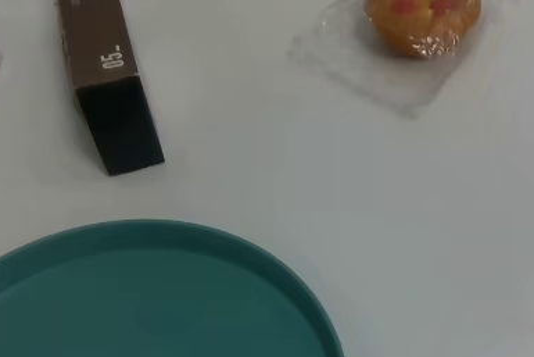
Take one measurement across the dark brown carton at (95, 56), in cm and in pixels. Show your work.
Real size ≈ 3.4 cm
Opposite edges: (67, 64), (131, 46)
Apparent size = √((131 − 67)² + (64 − 46)²) = 66 px
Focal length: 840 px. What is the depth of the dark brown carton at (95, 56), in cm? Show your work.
Depth = focal length × real size ÷ apparent size = 840 × 3.4 ÷ 66 = 43.3 cm
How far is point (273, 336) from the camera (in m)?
0.43
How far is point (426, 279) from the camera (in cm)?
45.1
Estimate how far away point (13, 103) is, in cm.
53.3
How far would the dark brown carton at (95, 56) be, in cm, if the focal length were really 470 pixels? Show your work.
Depth = focal length × real size ÷ apparent size = 470 × 3.4 ÷ 66 = 24.2 cm
